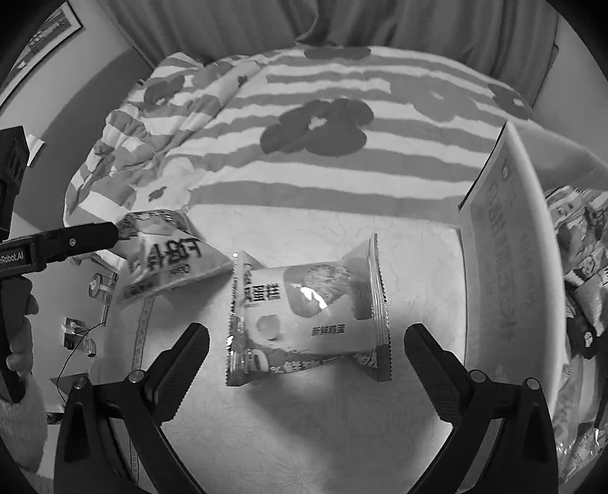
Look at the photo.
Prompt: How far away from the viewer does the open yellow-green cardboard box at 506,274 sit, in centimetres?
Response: It's roughly 10.7 cm from the lens.

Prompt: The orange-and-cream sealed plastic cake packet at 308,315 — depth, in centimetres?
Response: The orange-and-cream sealed plastic cake packet at 308,315 sits about 13.7 cm away.

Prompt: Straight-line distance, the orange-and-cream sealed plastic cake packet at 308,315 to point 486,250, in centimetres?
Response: Somewhere around 14.1 cm.

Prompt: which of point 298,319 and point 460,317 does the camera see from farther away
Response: Probably point 460,317.

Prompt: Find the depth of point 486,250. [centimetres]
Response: 13.7 cm, roughly.

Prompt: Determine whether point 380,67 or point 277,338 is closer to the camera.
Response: Going with point 277,338.

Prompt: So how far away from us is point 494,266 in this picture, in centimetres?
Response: I'd say 12.3 cm.

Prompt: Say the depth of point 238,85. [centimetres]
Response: The depth is 64.8 cm.

